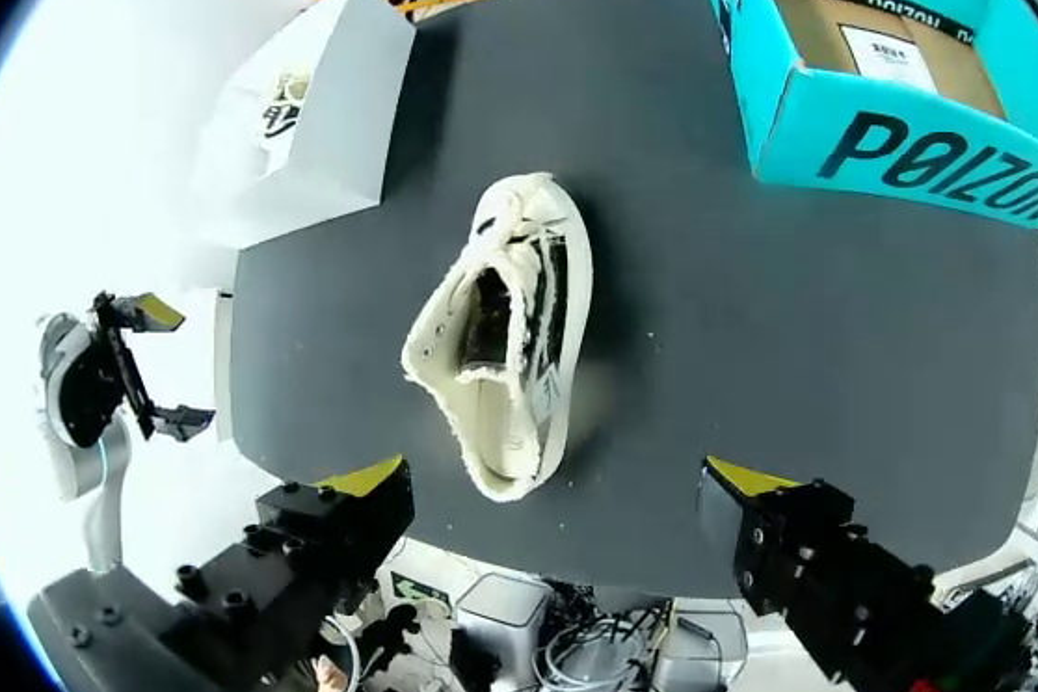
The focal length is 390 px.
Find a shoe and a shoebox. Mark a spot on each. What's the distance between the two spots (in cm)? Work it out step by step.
Shoe: pixel (492, 346), depth ~ 27.8 cm
Shoebox: pixel (826, 118), depth ~ 16.8 cm
Gap in the image plane ~ 25.0 cm
Depth gap = 27.8 - 16.8 = 11.0 cm
Total distance = sqrt(gap in the image plane**2 + depth gap**2) = sqrt(25.0**2 + 11.0**2) = 27.3 cm
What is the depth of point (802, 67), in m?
0.135
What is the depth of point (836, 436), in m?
0.254
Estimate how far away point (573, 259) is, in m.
0.294
